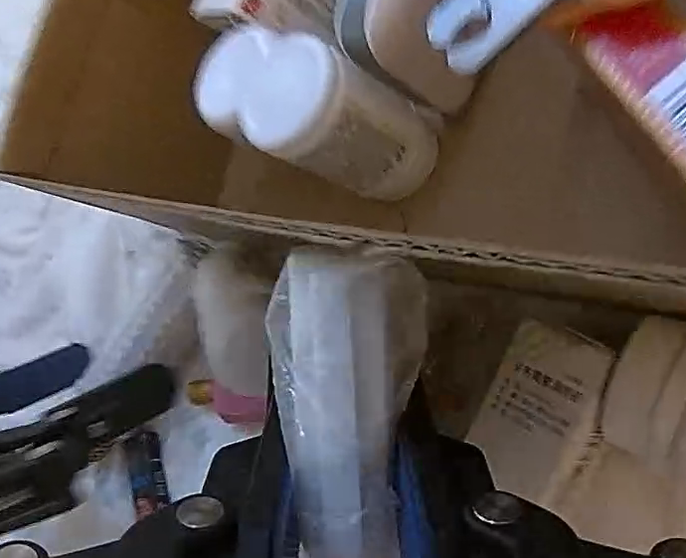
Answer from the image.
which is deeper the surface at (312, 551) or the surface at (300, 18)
surface at (300, 18)
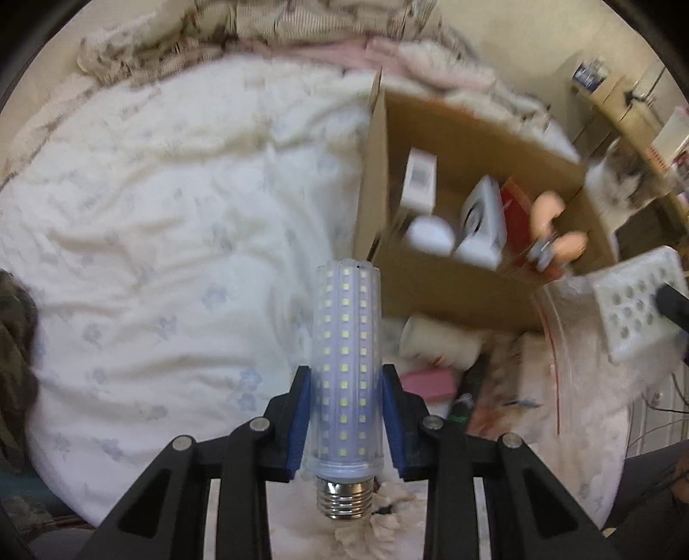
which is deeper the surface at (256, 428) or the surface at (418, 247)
surface at (418, 247)
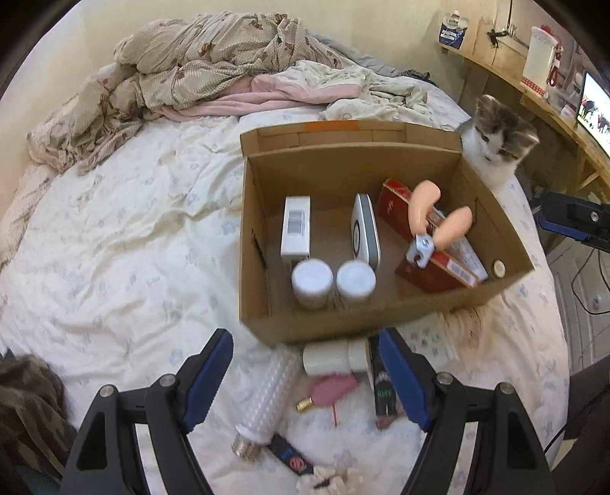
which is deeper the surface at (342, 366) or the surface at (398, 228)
surface at (398, 228)
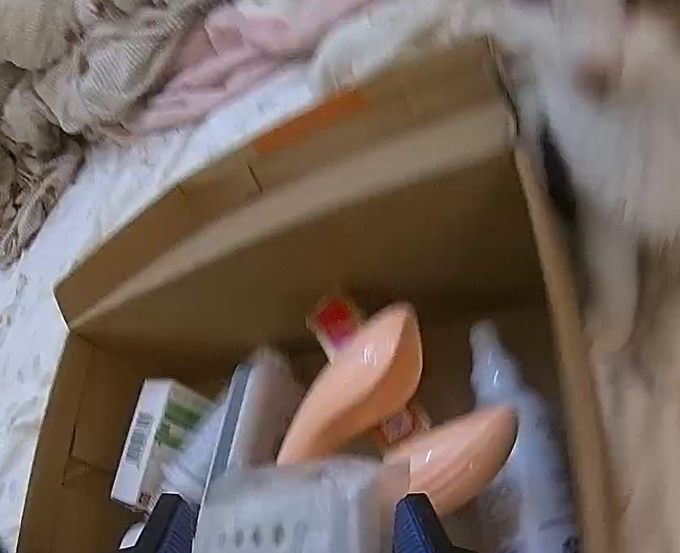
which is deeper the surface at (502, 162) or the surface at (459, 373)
surface at (459, 373)
